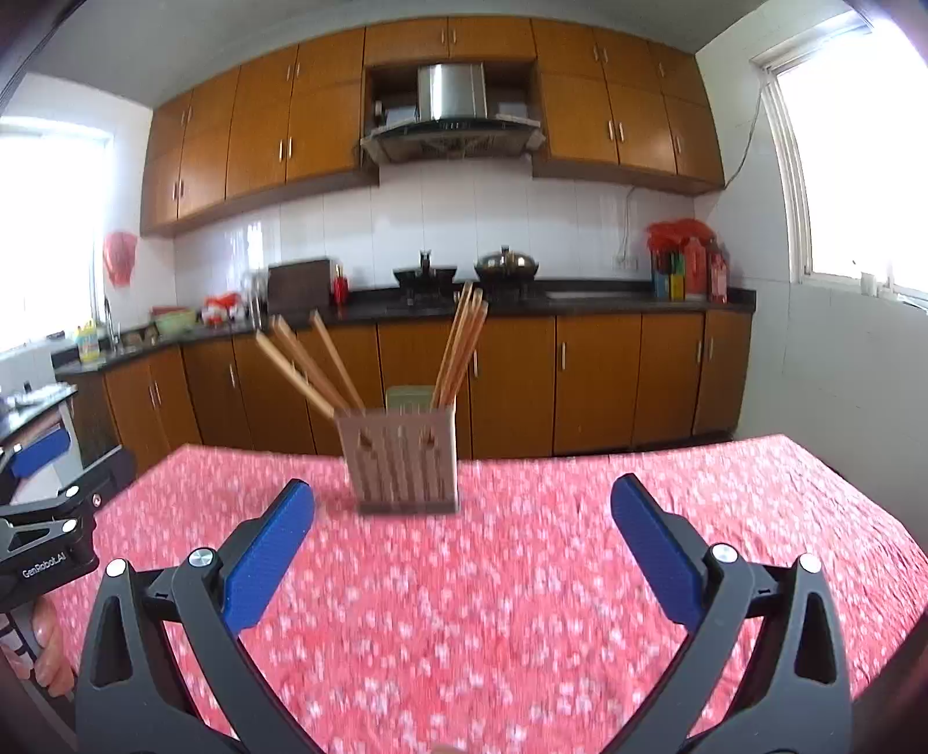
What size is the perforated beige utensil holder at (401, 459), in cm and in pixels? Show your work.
Actual size ≈ 12.3 cm
Edge pixels: (347, 464), (456, 459)
Size in the image = √((456 − 347)² + (464 − 459)²) = 109 px
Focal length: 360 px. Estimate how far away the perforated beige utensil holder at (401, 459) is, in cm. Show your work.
Depth = focal length × actual size ÷ size in the image = 360 × 12.3 ÷ 109 = 40.6 cm
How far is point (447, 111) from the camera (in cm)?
140.1
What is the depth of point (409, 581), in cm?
30.2
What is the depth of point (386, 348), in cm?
145.6
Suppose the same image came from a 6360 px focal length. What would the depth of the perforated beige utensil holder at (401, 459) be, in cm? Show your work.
Depth = focal length × actual size ÷ size in the image = 6360 × 12.3 ÷ 109 = 717.7 cm
